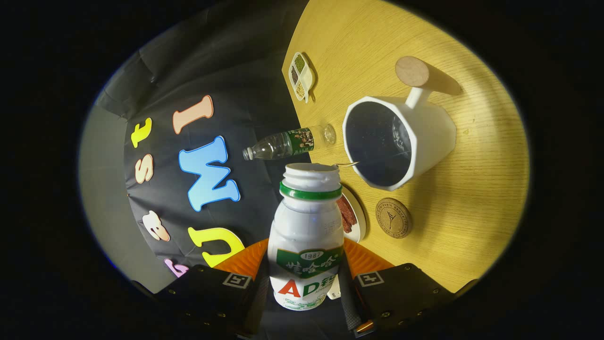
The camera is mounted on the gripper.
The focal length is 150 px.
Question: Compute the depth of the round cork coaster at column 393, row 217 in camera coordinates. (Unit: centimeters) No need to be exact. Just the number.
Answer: 23

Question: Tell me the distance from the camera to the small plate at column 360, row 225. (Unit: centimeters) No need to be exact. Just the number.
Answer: 31

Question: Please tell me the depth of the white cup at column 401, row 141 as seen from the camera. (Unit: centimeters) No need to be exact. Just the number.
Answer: 15

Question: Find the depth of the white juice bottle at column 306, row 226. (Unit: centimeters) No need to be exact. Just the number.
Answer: 9

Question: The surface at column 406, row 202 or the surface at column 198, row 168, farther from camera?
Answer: surface at column 198, row 168

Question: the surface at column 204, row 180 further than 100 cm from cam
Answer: no

